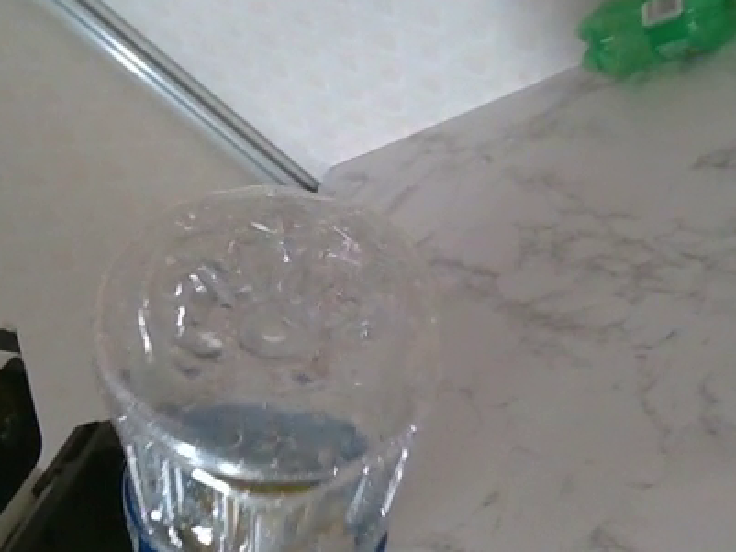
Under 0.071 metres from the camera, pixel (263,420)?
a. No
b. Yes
a
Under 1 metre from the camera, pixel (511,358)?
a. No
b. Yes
b
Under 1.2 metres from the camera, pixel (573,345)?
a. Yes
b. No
a
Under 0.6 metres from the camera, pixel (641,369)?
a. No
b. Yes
b
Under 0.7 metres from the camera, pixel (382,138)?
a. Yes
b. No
b
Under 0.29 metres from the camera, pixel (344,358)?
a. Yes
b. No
a
